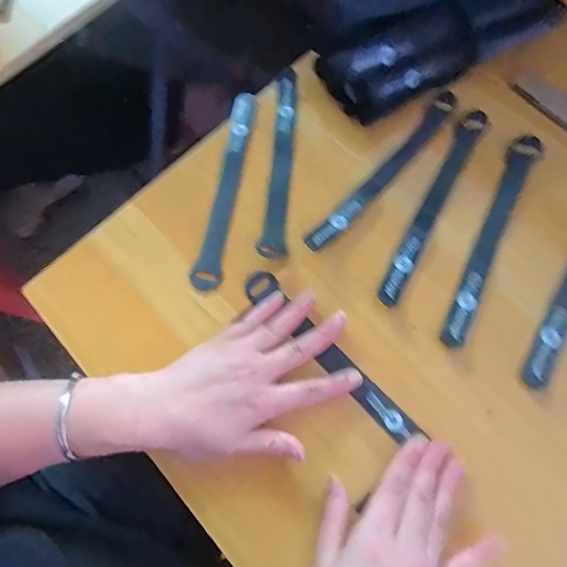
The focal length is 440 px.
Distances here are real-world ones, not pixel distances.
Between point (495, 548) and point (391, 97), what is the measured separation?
354 mm

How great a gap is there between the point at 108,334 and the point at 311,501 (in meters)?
0.270

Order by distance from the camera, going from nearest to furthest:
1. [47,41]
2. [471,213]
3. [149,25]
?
[471,213]
[47,41]
[149,25]

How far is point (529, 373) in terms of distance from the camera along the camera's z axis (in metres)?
0.327

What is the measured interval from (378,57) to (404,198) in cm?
12.2

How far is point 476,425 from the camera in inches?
12.53

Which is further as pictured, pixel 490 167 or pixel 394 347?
pixel 490 167

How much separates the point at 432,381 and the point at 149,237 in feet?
0.945

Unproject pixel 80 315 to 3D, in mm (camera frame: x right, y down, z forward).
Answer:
(-201, 32, 436)

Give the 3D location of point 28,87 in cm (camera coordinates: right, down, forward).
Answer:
(-36.8, -28.3, 63.5)

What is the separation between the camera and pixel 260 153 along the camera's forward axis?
40.8 cm

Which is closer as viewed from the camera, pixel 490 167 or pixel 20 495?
pixel 20 495

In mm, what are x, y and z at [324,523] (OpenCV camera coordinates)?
(28, 162, 297)

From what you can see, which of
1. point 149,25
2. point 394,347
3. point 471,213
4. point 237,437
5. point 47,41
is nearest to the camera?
point 237,437

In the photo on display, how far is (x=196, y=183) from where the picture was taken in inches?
16.67

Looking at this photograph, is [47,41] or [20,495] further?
[47,41]

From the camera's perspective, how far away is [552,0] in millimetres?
406

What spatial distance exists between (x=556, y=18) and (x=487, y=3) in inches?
3.65

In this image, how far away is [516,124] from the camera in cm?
41.6

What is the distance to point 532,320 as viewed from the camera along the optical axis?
1.149ft

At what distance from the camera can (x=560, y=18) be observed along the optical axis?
0.429 metres

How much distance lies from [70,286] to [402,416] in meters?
0.318

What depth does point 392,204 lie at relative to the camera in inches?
15.10
